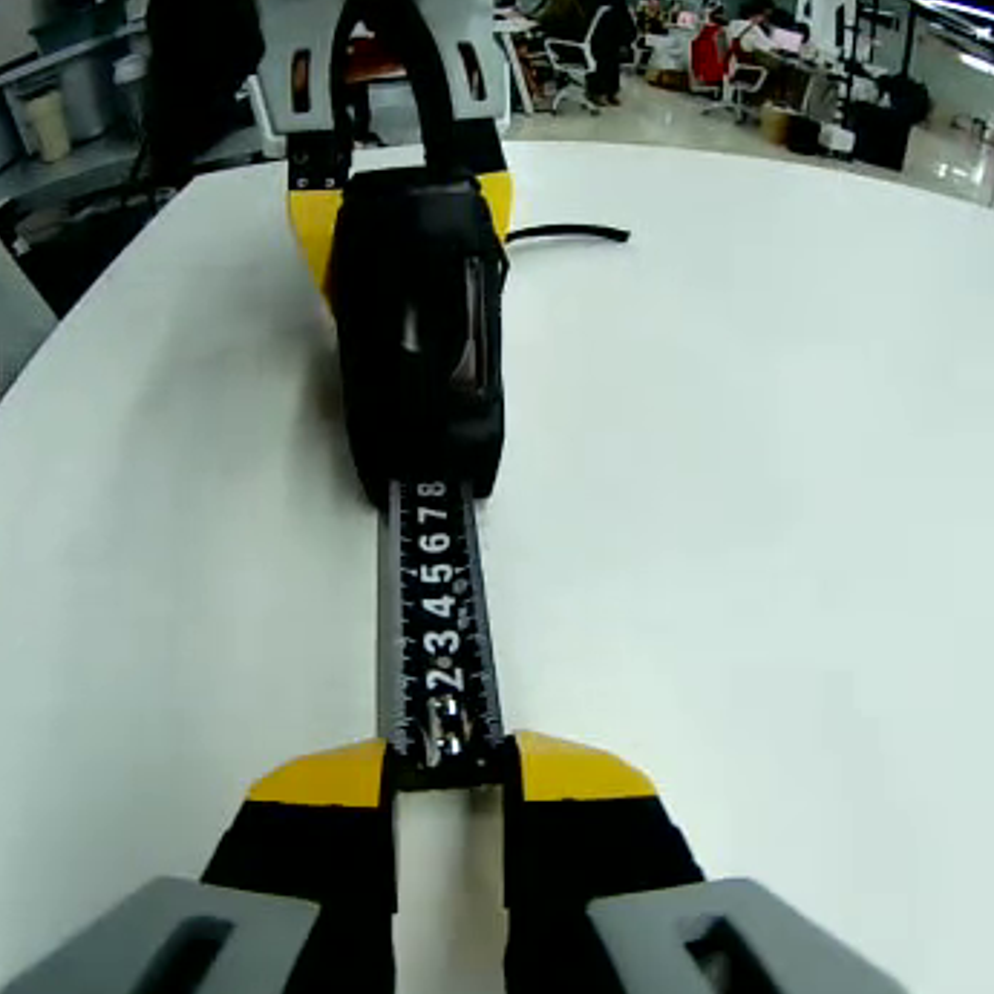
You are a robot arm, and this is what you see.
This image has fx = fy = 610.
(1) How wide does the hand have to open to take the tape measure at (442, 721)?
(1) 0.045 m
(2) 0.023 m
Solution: (2) 0.023 m
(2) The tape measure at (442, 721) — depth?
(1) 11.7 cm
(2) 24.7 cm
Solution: (1) 11.7 cm
